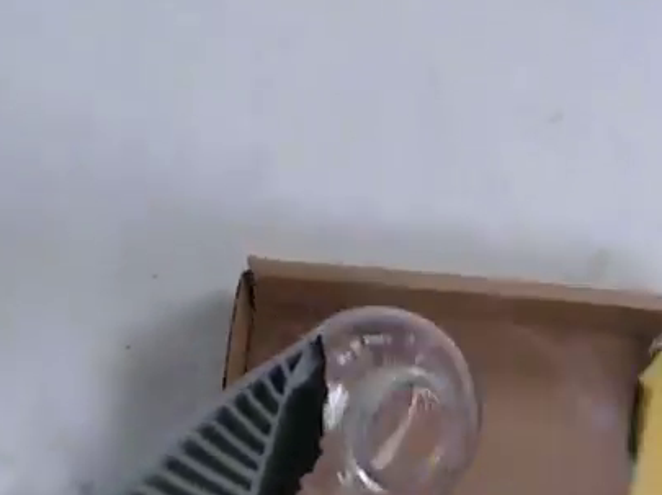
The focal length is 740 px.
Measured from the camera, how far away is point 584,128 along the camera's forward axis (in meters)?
0.246

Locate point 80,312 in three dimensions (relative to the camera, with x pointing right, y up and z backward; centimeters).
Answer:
(-7.2, -1.9, -21.9)

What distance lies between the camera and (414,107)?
0.241 metres

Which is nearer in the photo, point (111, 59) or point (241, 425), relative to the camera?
point (241, 425)

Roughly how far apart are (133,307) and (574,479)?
0.142 metres

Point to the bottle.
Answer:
(389, 425)

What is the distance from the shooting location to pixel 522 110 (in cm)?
24.4

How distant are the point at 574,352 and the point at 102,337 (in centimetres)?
14.2

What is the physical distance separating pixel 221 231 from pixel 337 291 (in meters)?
0.055

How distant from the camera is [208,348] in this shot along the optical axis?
221 mm

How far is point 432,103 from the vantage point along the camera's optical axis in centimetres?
24.2

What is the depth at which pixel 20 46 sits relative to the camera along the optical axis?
232 millimetres

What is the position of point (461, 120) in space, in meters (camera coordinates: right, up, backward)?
(0.043, 0.042, -0.242)

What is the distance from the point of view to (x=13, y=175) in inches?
8.84

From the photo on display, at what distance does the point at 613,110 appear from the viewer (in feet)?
0.813

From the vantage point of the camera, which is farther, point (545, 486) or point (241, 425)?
point (545, 486)
